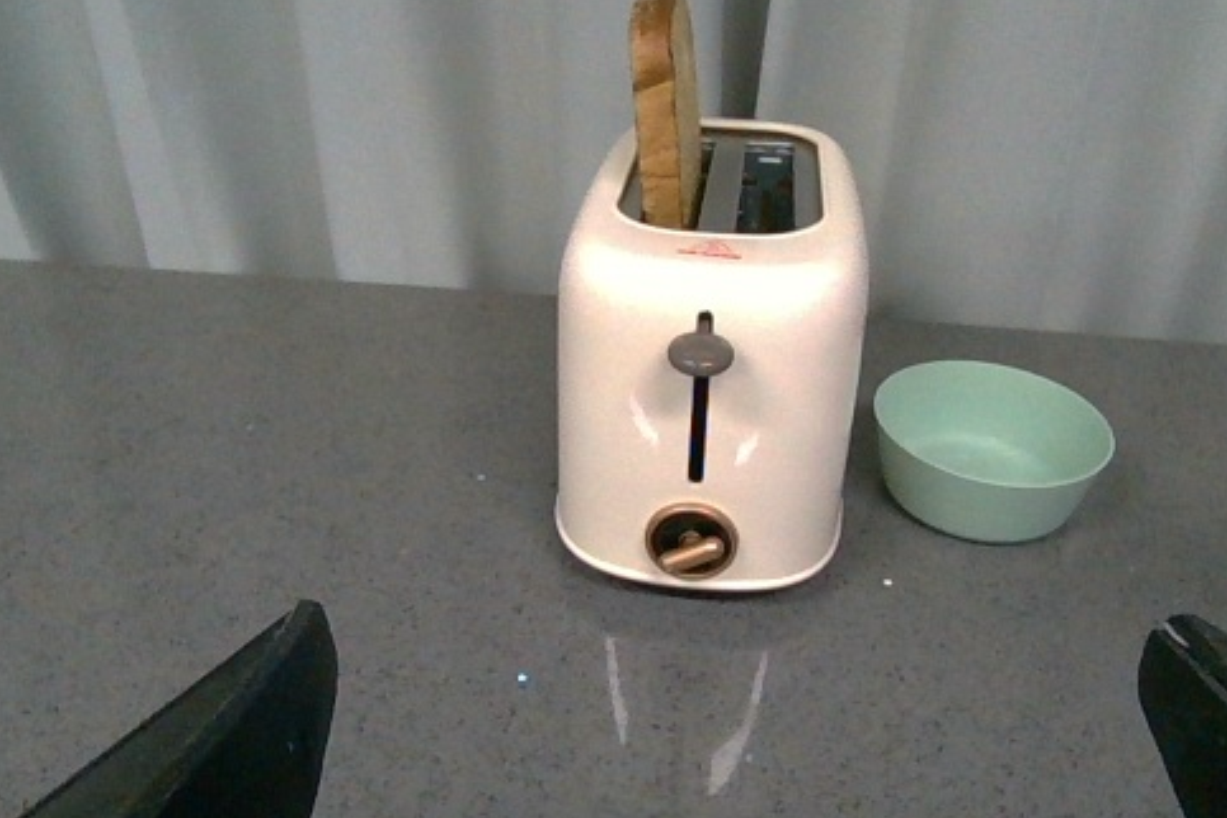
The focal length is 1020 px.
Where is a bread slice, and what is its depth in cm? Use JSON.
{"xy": [666, 107], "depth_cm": 41.5}
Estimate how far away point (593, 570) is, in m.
0.479
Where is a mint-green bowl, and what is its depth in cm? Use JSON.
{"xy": [992, 450], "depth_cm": 57.3}
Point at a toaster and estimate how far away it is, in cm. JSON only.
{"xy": [712, 377], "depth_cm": 38.6}
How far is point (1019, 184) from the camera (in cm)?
66.6
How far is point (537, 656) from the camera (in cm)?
43.0
